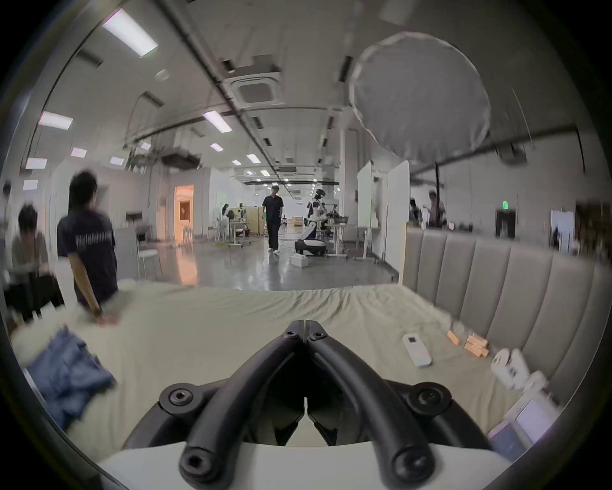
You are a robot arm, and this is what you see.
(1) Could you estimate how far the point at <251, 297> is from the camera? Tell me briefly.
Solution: Relative to the camera, the point at <251, 297> sits at a depth of 85.0 centimeters.
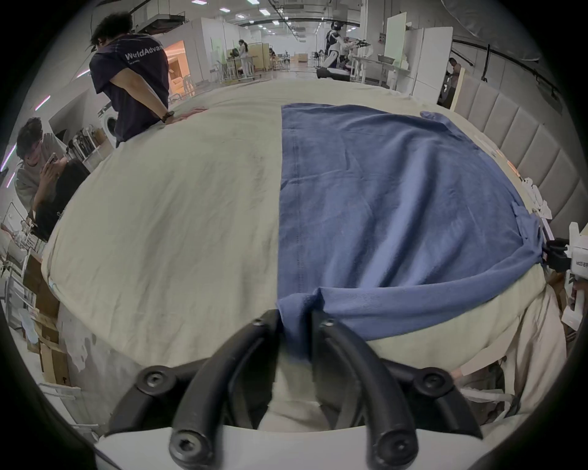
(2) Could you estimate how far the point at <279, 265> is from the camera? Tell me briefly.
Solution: Relative to the camera, the point at <279, 265> sits at a depth of 14.0 centimeters.
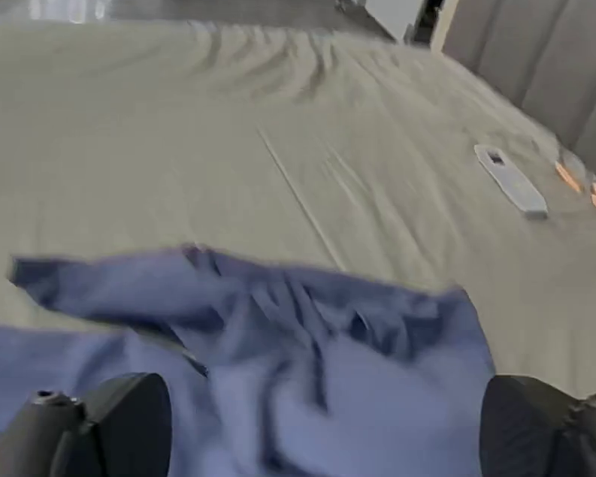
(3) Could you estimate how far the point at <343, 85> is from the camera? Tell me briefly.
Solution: Relative to the camera, the point at <343, 85> sits at a depth of 70.2 centimeters.
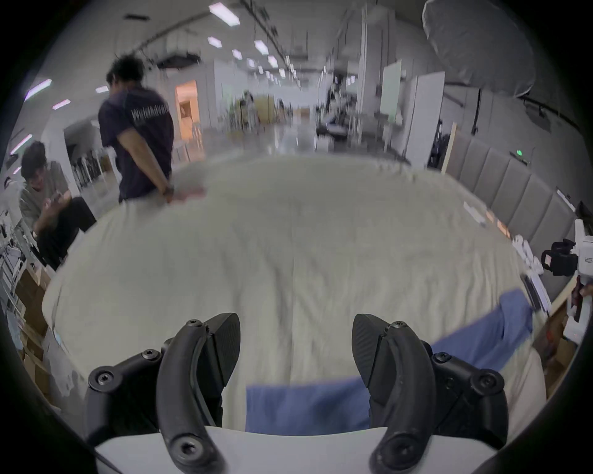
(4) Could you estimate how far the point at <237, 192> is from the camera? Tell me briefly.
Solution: Relative to the camera, the point at <237, 192> sits at a depth of 55.0 centimeters.
